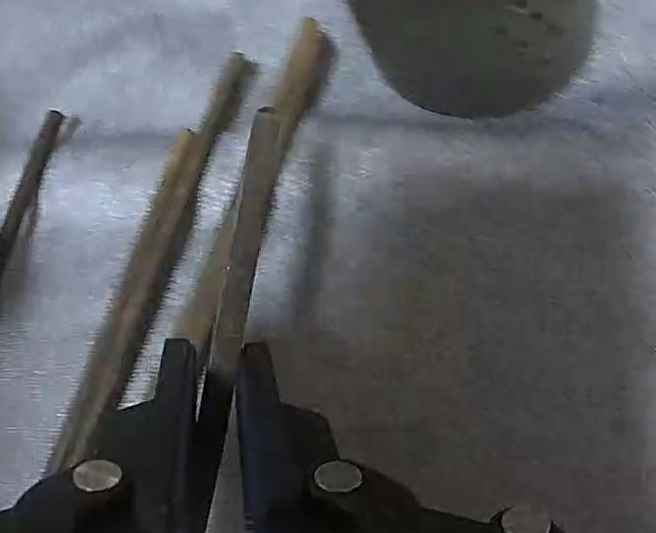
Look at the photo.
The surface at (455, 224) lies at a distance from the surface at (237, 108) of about 8.7 cm.
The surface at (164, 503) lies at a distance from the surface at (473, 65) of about 12.3 cm.
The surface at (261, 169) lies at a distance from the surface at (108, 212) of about 6.9 cm.
